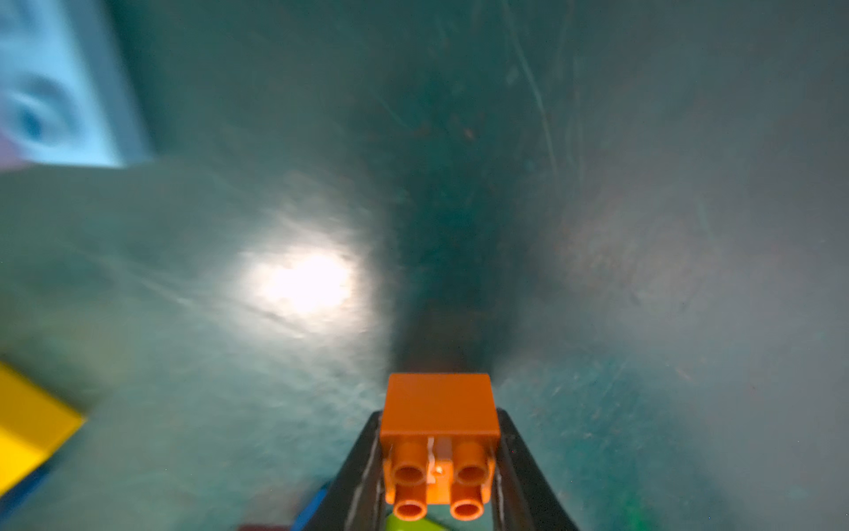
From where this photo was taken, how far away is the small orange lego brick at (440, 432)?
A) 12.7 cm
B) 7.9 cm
B
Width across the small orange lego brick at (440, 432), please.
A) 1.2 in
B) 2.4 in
A
